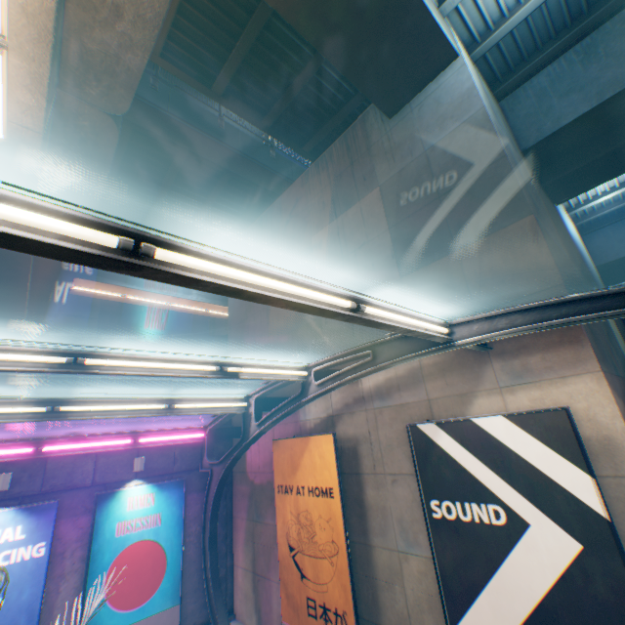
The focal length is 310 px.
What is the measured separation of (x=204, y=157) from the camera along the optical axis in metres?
11.5

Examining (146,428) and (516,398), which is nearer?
(516,398)

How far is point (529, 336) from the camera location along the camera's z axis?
223 inches

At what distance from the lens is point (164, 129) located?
10711 mm

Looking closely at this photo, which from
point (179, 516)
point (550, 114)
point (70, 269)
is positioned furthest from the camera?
point (70, 269)

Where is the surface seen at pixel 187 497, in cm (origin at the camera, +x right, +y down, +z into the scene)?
(-442, 657, 1110)

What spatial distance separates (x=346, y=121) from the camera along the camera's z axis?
1098 centimetres

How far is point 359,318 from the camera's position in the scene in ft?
11.9

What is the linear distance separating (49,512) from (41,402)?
4.61m

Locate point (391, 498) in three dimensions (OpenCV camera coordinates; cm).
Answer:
(180, 427, 717)

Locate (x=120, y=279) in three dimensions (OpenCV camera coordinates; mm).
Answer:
(-10190, -1737, 16594)

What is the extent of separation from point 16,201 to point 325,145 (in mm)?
11868

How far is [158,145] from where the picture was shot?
1105cm

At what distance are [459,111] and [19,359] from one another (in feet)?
32.3

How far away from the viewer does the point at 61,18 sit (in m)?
5.50

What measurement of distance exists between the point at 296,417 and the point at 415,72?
10267 mm

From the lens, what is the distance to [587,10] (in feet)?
27.9

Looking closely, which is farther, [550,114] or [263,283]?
[550,114]

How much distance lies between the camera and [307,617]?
24.1ft

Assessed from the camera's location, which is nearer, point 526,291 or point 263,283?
point 263,283

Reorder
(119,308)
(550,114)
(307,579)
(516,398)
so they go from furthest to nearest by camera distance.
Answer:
1. (119,308)
2. (550,114)
3. (307,579)
4. (516,398)

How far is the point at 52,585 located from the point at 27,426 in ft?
14.0

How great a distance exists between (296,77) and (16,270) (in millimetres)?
12134
